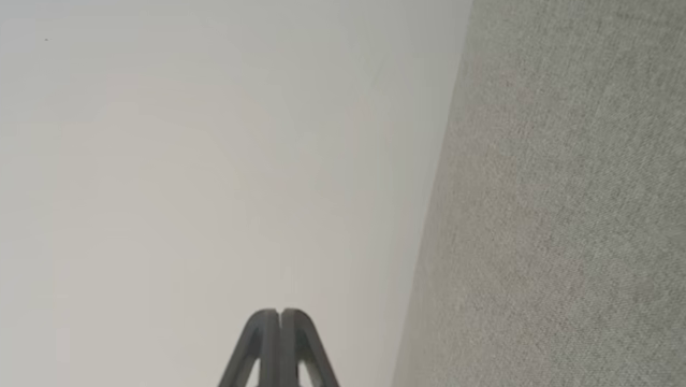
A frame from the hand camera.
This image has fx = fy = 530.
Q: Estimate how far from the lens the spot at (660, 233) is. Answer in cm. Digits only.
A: 18
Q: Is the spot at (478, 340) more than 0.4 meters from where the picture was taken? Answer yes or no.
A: No.
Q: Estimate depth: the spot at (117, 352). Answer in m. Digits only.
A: 0.66
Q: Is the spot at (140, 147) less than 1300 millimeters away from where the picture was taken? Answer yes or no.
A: Yes.
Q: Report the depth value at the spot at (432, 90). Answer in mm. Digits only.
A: 603
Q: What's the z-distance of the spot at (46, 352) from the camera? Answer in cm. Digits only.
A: 64
